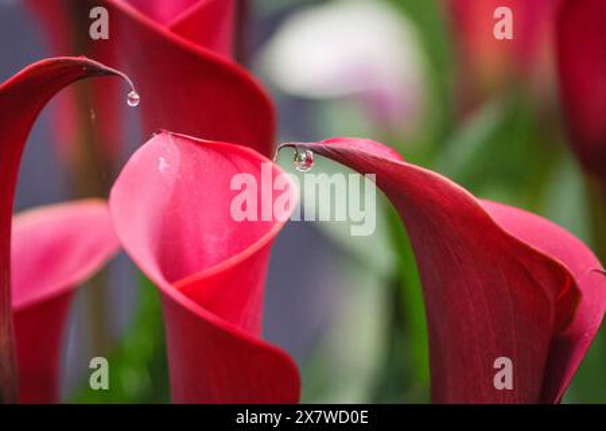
The z-distance from the camera to the furled petal cone near [206, 267] is 37.7 cm.
Looking through the camera, pixel [117, 216] is about 34.7 cm away.
From the viewpoint of this photo, pixel [3, 193] is 35.8 cm away.
From the lens, pixel [191, 208] is about 38.2 cm away.
Pixel [225, 362] lies at roughly 35.8 cm from the camera.
From the furled petal cone near [206, 267] to pixel [225, 362] it is 3.2 cm.
A string stretched from pixel [191, 208] to pixel [3, 193] would measure 5.3 cm.
